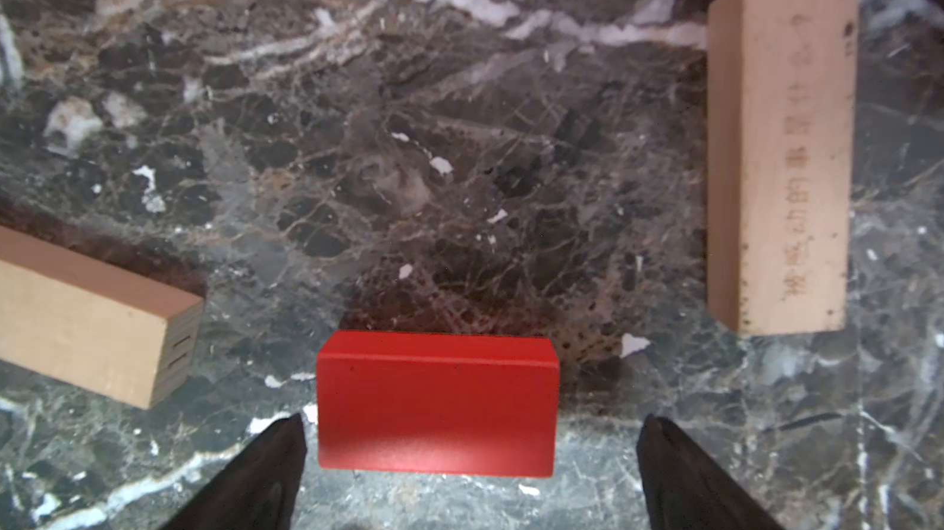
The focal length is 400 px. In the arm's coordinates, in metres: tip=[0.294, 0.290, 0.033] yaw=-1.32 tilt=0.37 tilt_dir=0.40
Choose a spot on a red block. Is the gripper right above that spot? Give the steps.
Red block: pixel (436, 405)
Spot straight below the gripper: (470, 437)
Gap right in the image: about -0.007 m
Gap up in the image: about 0.007 m
Image right, in the arm's axes = (cos(yaw), sin(yaw)) = (cos(-1.32), sin(-1.32)) = (0.248, -0.969)
Image up, in the arm's axes = (-sin(yaw), cos(yaw)) = (0.969, 0.248)
Move = gap right * image right + gap up * image up = -0.007 * (0.248, -0.969) + 0.007 * (0.969, 0.248) = (0.005, 0.009) m
New position = tip + move = (0.294, 0.290) + (0.005, 0.009) = (0.299, 0.299) m
Length of the move = sqrt(0.005^2 + 0.009^2) = 0.010 m
Lined up (within 0.02 m)? 0.010 < 0.02, so yes
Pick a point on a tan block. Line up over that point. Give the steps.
Tan block: pixel (780, 152)
Spot straight below the gripper: (470, 437)
Gap right in the image: about 0.070 m
Gap up in the image: about 0.064 m
Image right, in the arm's axes = (cos(yaw), sin(yaw)) = (cos(-1.32), sin(-1.32)) = (0.248, -0.969)
Image up, in the arm's axes = (-sin(yaw), cos(yaw)) = (0.969, 0.248)
Move = gap right * image right + gap up * image up = 0.070 * (0.248, -0.969) + 0.064 * (0.969, 0.248) = (0.079, -0.052) m
New position = tip + move = (0.294, 0.290) + (0.079, -0.052) = (0.373, 0.238) m
Length of the move = sqrt(0.079^2 + (-0.052)^2) = 0.095 m
Lined up already (within 0.02 m)? 0.095 >= 0.02, so no
